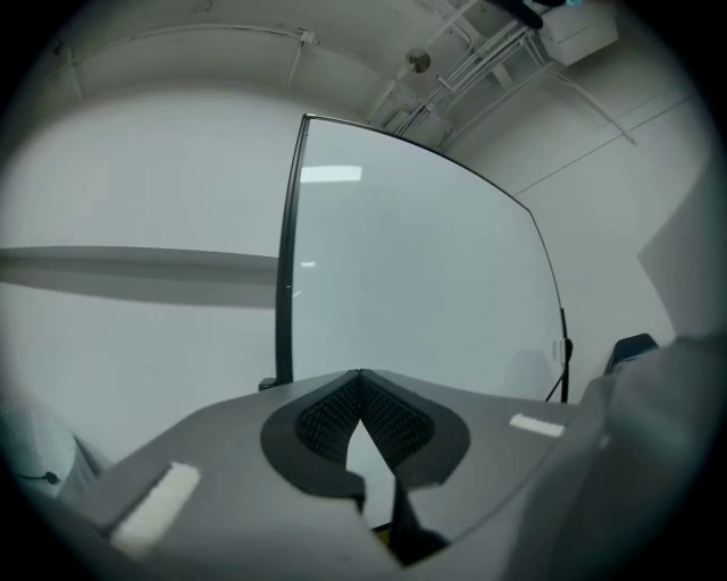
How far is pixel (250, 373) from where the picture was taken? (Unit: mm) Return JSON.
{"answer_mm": 528}

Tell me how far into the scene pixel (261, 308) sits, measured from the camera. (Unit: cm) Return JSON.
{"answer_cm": 61.9}

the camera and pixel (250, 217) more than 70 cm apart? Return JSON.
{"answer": false}

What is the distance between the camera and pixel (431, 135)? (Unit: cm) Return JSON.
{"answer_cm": 146.7}

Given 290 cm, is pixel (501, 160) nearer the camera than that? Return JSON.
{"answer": true}

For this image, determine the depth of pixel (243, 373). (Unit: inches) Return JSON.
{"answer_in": 20.3}

